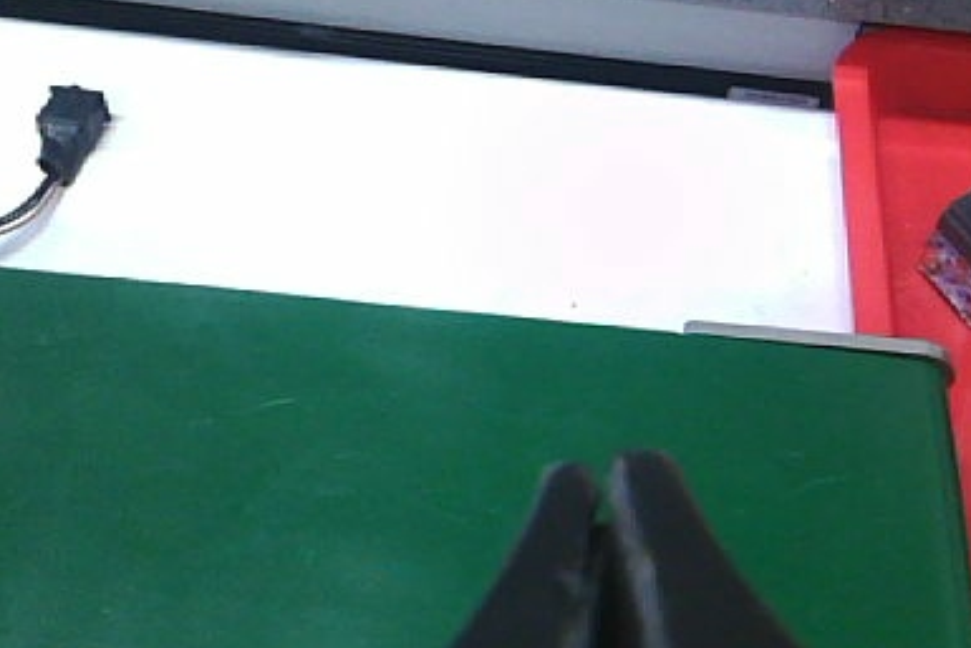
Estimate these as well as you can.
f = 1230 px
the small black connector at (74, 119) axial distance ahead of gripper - 363 mm
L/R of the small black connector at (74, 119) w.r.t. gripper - left
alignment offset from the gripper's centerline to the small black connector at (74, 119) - left: 201 mm, then down: 60 mm
